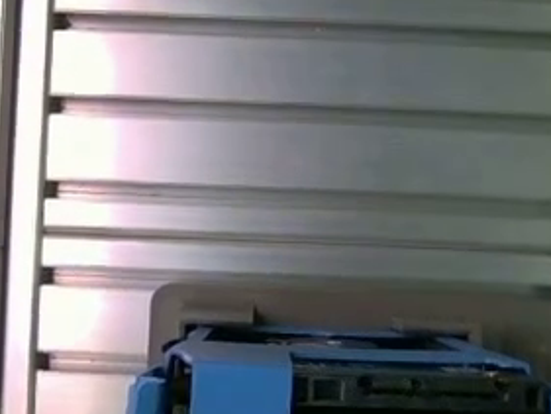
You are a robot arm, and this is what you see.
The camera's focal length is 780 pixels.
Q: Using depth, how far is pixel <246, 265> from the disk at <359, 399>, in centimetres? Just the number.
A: 16.2
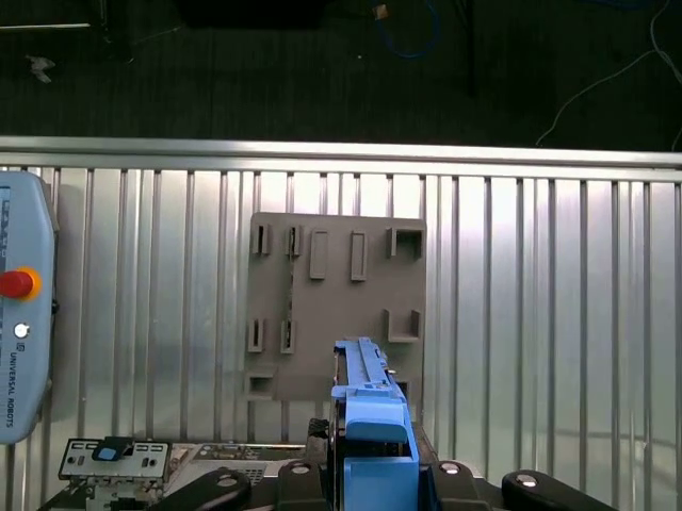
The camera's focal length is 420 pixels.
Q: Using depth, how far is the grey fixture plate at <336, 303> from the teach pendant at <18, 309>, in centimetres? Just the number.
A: 34.3
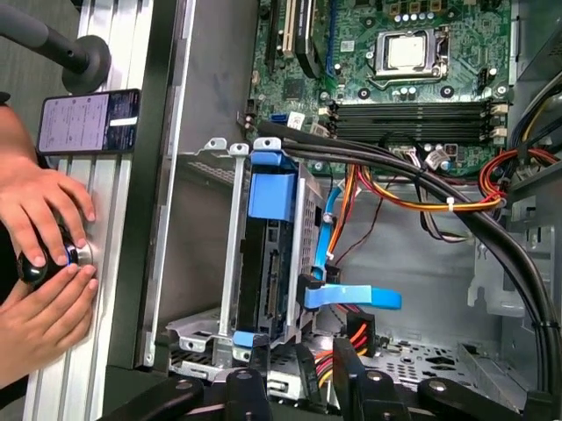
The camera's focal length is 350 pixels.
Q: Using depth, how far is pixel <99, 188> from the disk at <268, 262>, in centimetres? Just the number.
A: 33.0
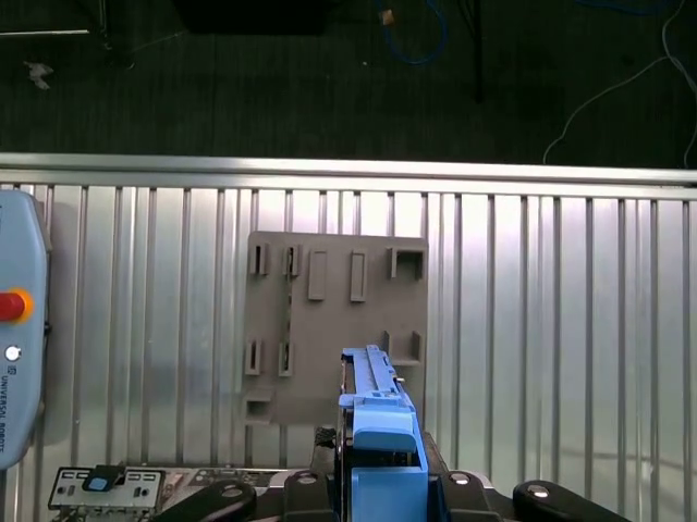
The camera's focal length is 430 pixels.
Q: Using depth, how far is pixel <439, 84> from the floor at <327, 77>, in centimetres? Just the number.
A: 34.5
